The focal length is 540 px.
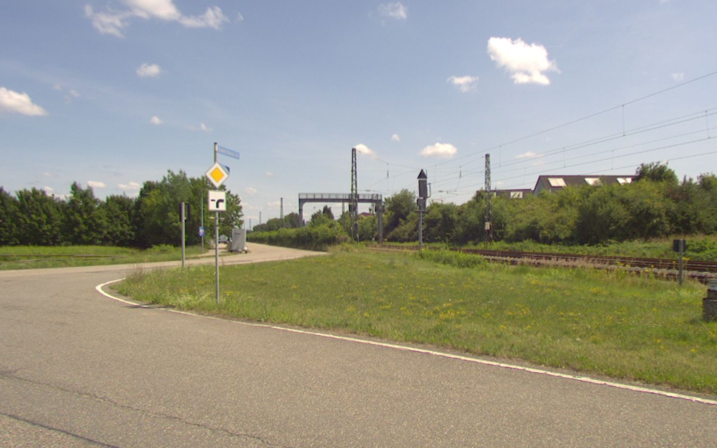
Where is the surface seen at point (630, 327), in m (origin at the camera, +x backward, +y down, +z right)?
(-8.57, 1.63, 4.42)

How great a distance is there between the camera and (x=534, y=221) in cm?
5788

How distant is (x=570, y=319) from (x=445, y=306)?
2.79 metres

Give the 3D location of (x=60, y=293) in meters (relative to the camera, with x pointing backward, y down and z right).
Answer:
(-13.97, 1.75, -7.71)

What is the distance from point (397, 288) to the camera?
1644 cm

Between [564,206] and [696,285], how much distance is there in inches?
1849

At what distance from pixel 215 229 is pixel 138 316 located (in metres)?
67.4

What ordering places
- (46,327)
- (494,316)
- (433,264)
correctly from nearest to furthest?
(46,327)
(494,316)
(433,264)

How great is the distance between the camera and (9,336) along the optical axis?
7.68m

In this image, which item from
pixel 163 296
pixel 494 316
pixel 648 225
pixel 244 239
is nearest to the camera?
pixel 494 316

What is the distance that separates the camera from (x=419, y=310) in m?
10.8

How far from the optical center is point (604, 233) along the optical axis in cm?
4821

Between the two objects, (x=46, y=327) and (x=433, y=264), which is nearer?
(x=46, y=327)

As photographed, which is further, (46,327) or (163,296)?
(163,296)

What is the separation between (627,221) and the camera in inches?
1846

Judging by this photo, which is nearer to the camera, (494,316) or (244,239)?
(494,316)

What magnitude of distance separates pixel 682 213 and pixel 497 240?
76.8ft

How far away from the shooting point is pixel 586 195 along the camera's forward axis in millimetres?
58994

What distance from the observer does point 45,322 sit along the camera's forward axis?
894 cm

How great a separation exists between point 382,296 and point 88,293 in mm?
7773

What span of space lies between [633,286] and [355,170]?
41.4m

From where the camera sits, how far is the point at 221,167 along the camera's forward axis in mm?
11611

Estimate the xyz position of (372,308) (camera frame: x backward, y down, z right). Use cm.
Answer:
(-1155, 177, 30)
